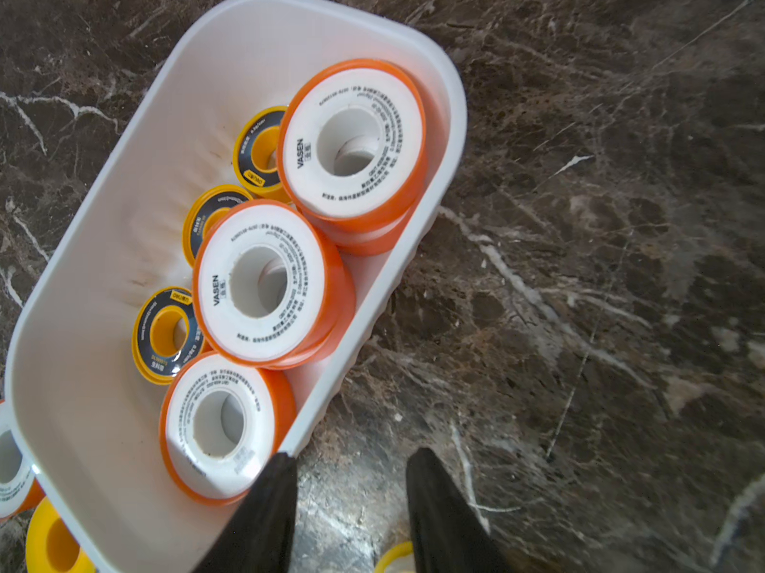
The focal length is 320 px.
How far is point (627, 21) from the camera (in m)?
0.174
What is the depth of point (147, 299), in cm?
20.7
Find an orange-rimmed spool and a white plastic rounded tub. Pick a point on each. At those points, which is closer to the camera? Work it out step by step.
Orange-rimmed spool: at (274, 294), depth ≈ 15.8 cm
White plastic rounded tub: at (258, 46), depth ≈ 18.1 cm
Comparison: 15.8 < 18.1
Closer: orange-rimmed spool
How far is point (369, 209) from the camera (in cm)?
14.2
